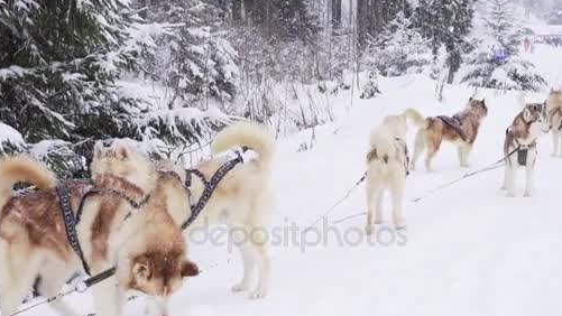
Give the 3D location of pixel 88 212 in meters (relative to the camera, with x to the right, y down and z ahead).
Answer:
(-1.30, 0.37, 3.57)

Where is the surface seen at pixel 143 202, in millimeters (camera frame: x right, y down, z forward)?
(-927, 298, 3545)

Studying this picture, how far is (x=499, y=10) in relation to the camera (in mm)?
22684

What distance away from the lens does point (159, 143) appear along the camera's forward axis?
20.1ft

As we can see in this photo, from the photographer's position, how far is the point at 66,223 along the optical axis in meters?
3.49

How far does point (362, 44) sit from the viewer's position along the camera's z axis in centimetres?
2410

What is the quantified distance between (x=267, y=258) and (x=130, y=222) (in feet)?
4.47

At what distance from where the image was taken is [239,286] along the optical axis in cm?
446

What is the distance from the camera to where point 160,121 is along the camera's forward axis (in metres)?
6.43

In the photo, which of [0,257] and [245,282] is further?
[245,282]

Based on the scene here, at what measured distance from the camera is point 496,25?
22.3 m

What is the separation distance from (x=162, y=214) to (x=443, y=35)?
23.5m

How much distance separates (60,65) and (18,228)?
2.72 m

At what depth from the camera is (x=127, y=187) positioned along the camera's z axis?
3850 mm

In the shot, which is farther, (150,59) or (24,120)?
(150,59)

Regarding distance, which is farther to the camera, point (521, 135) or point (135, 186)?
point (521, 135)

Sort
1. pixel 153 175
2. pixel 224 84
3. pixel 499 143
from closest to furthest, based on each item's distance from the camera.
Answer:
pixel 153 175, pixel 499 143, pixel 224 84

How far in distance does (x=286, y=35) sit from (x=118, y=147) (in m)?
20.8

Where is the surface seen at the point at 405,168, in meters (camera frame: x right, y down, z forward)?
(1.42, 0.12, 5.90)

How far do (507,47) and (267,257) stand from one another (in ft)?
69.0

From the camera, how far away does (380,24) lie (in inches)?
1002

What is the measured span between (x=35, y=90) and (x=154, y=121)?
137 cm

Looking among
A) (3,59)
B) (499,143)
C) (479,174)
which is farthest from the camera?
(499,143)
